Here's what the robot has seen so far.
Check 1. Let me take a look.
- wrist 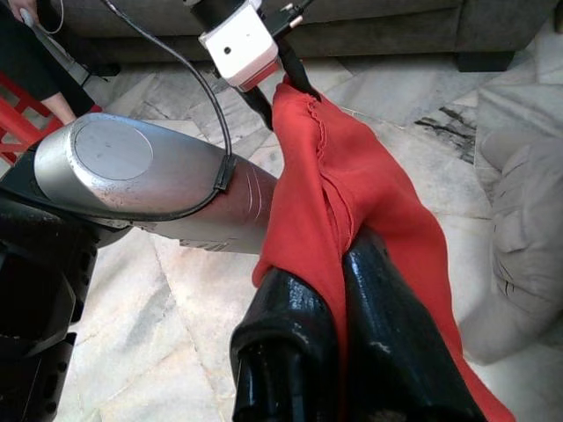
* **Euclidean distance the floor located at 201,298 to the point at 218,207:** 70.6 cm
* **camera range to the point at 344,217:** 7.2 cm
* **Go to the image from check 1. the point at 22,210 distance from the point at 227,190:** 13.6 cm
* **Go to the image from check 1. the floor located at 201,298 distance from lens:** 92.8 cm
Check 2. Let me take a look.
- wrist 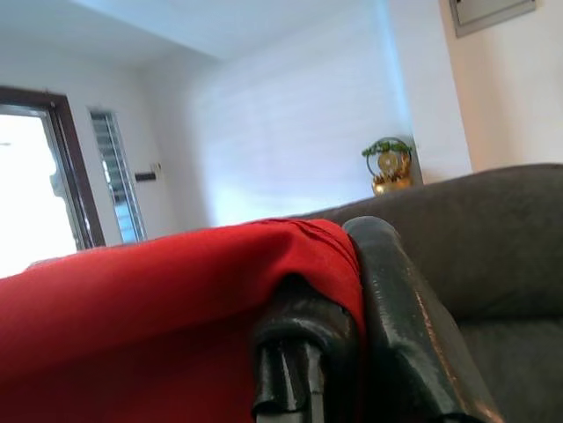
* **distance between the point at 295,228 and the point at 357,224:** 2.4 cm
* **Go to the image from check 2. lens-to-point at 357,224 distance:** 8.3 cm
